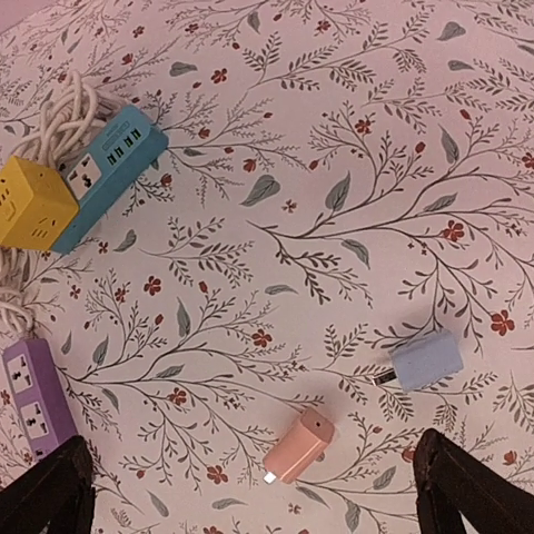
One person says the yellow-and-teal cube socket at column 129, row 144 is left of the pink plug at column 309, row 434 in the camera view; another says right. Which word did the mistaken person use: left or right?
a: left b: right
b

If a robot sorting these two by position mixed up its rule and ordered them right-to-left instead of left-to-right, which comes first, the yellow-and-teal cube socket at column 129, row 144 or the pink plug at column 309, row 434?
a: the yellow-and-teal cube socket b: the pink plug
b

